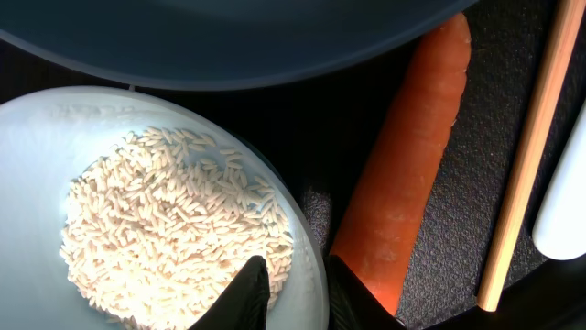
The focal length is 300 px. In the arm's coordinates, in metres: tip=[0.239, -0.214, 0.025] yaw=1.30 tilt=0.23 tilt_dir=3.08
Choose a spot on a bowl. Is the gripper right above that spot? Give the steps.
Bowl: pixel (64, 124)
Where the gripper would land: (294, 251)
Offset right in the image ≈ -0.077 m
Offset up in the image ≈ 0.045 m
Image right, in the arm's axes = (cos(yaw), sin(yaw)) = (cos(1.30), sin(1.30)) = (0.267, 0.964)
Image up, in the arm's axes = (-sin(yaw), cos(yaw)) = (-0.964, 0.267)
Move = offset right × image right + offset up × image up = -0.077 × (0.267, 0.964) + 0.045 × (-0.964, 0.267) = (-0.064, -0.062) m
Goal = tip + move = (0.239, -0.214) + (-0.064, -0.062) = (0.175, -0.276) m
Distance to move = √((-0.064)² + (-0.062)²) = 0.089 m
Lined up (within 0.02 m)? 0.089 ≥ 0.02, so no
